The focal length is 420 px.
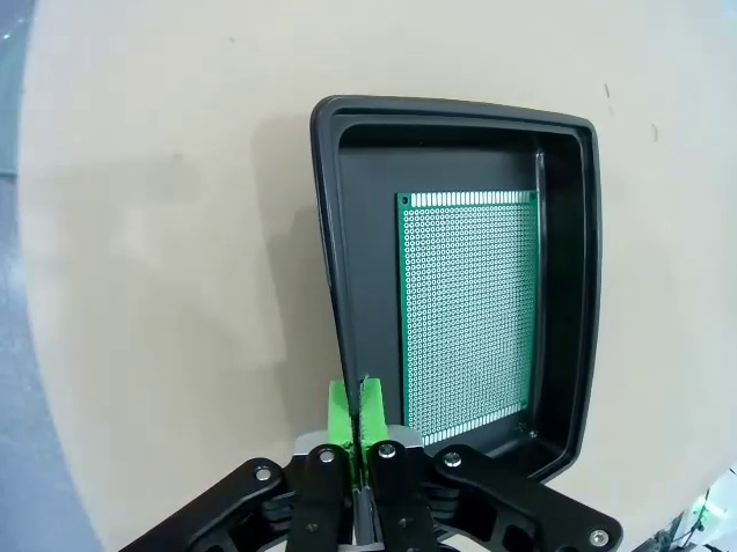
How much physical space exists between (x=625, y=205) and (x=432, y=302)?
163 mm

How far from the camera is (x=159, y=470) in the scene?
0.534 ft

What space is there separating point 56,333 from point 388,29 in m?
0.20

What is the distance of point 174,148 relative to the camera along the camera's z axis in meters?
0.15

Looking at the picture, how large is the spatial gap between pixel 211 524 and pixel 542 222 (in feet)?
0.58

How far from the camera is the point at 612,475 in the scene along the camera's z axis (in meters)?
0.27

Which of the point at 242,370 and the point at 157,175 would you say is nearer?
the point at 157,175

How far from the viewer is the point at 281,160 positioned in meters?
0.17

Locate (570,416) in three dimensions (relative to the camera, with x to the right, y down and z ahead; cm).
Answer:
(10.4, 7.2, 19.0)

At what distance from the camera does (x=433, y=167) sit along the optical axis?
0.528 feet

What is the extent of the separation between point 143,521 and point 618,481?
1.112ft

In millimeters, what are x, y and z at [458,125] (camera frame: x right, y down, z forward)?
(32, -53, 140)

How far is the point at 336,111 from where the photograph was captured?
0.386 feet

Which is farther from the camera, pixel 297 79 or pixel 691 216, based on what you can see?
pixel 691 216

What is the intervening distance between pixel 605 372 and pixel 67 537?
34.0 cm

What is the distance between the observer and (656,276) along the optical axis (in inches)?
9.92

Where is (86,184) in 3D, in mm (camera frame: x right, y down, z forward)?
(-115, -38, 142)

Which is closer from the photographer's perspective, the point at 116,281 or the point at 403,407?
the point at 116,281

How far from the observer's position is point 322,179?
11.8 centimetres

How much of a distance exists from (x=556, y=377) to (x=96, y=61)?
262 millimetres

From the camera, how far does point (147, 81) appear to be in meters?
0.14
